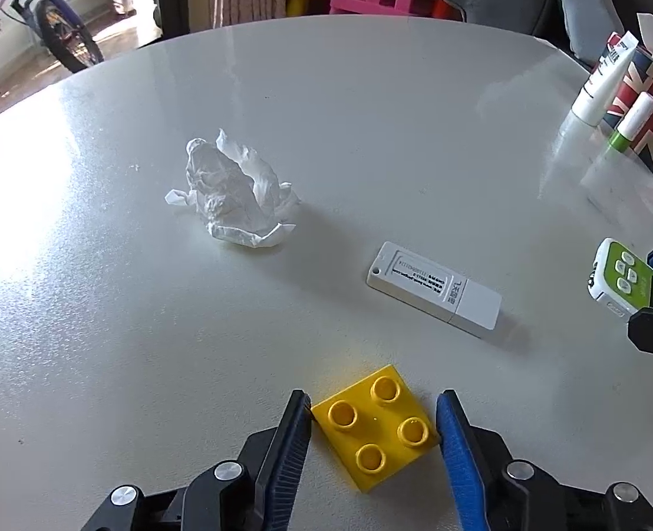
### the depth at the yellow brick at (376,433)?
In this image, the depth of the yellow brick at (376,433) is roughly 10.3cm.

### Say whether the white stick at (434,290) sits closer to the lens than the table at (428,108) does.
yep

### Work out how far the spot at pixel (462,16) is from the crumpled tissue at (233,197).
The distance from the spot at pixel (462,16) to the crumpled tissue at (233,197) is 61.3cm.

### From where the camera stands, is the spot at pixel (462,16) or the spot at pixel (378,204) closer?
Comparing how far the spot at pixel (462,16) and the spot at pixel (378,204) are from the camera, the nearer is the spot at pixel (378,204).

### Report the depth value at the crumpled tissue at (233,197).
By my estimate, the crumpled tissue at (233,197) is 14.5cm from the camera.

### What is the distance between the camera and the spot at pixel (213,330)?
The distance between the lens and the spot at pixel (213,330) is 13.9cm.

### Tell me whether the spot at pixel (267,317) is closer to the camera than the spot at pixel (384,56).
yep

